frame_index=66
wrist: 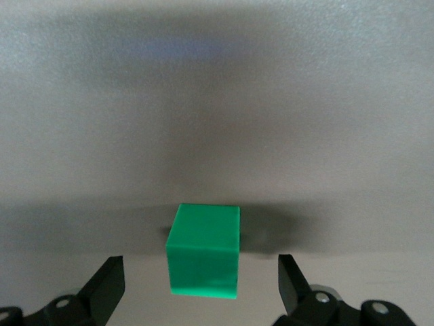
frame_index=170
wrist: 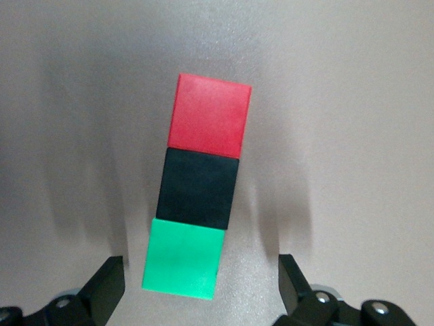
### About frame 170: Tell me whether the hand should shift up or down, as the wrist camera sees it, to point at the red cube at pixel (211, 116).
Up.

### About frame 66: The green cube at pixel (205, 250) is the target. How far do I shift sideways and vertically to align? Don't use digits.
Right: zero inches / up: one inch.

